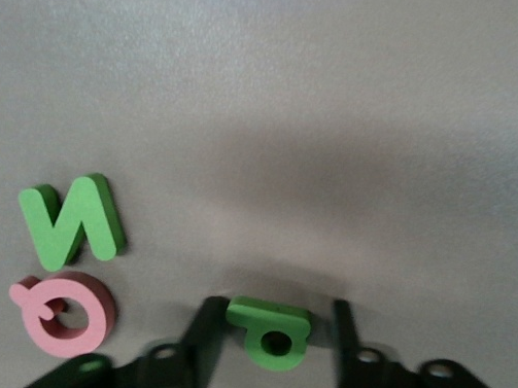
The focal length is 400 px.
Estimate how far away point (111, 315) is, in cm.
15.3
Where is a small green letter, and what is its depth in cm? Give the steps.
Position in the image: (88, 213)
Edges: (31, 233), (116, 212)
Size in the image = √((116 - 31)² + (233 - 212)²) = 88 px
Physical size ≈ 3.1 cm
Depth = focal length · physical size / size in the image = 400 · 3.1 / 88 = 14.1 cm
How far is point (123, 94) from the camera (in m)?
0.140
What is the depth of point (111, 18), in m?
0.136
